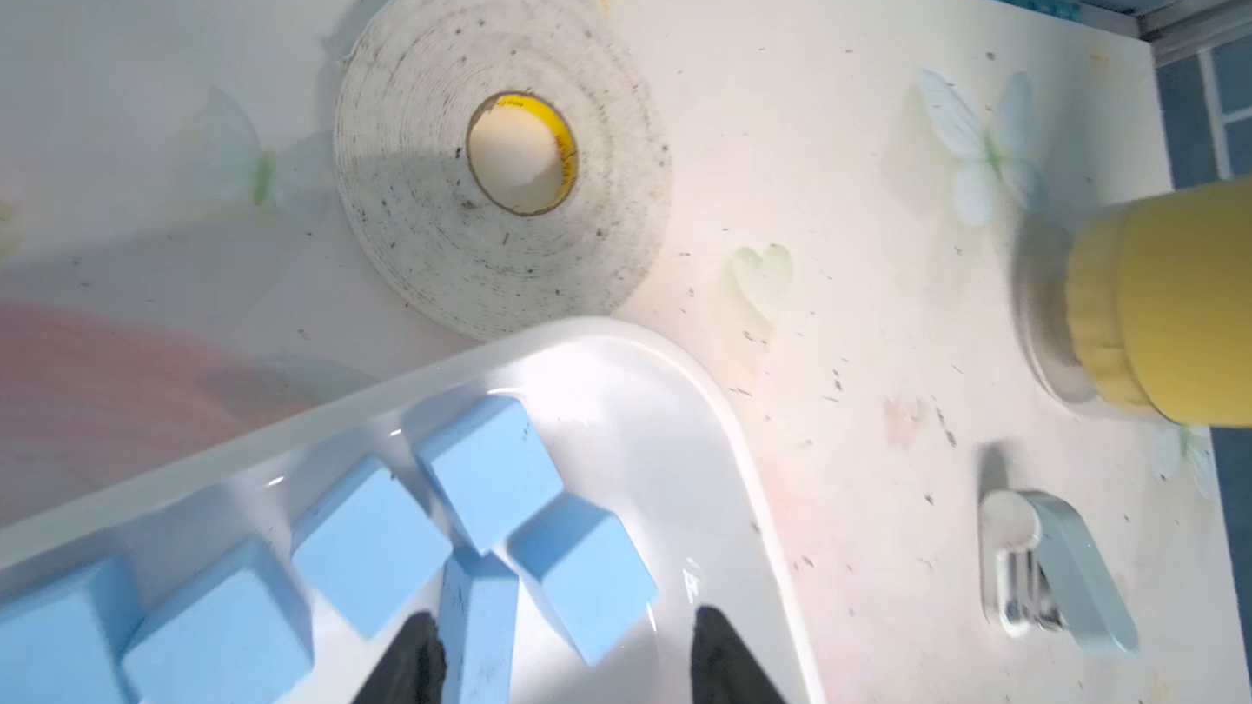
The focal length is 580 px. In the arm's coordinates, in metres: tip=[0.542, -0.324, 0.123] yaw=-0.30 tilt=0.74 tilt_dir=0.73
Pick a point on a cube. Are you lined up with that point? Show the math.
Cube: at (23, 692)
Where the gripper would land, going straight down: (451, 522)
Gap right in the image ≈ -0.090 m
Gap up in the image ≈ -0.024 m
Image right, in the arm's axes = (cos(yaw), sin(yaw)) = (cos(-0.30), sin(-0.30)) = (0.955, -0.296)
Image up, in the arm's axes = (-sin(yaw), cos(yaw)) = (0.296, 0.955)
Move = gap right × image right + gap up × image up = -0.090 × (0.955, -0.296) + (-0.024) × (0.296, 0.955) = (-0.093, 0.004) m
New position = tip + move = (0.542, -0.324) + (-0.093, 0.004) = (0.449, -0.320) m
Distance to move = √((-0.093)² + 0.004²) = 0.093 m
Lined up (within 0.02 m)? 0.093 ≥ 0.02, so no
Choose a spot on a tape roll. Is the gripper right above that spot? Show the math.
Tape roll: at (486, 36)
Where the gripper would land, going straight down: (451, 522)
Gap right in the image ≈ 0.013 m
Gap up in the image ≈ 0.148 m
Image right, in the arm's axes = (cos(yaw), sin(yaw)) = (cos(-0.30), sin(-0.30)) = (0.955, -0.296)
Image up, in the arm's axes = (-sin(yaw), cos(yaw)) = (0.296, 0.955)
Move = gap right × image right + gap up × image up = 0.013 × (0.955, -0.296) + 0.148 × (0.296, 0.955) = (0.056, 0.137) m
New position = tip + move = (0.542, -0.324) + (0.056, 0.137) = (0.598, -0.187) m
Distance to move = √(0.056² + 0.137²) = 0.148 m
Lined up (within 0.02 m)? 0.148 ≥ 0.02, so no
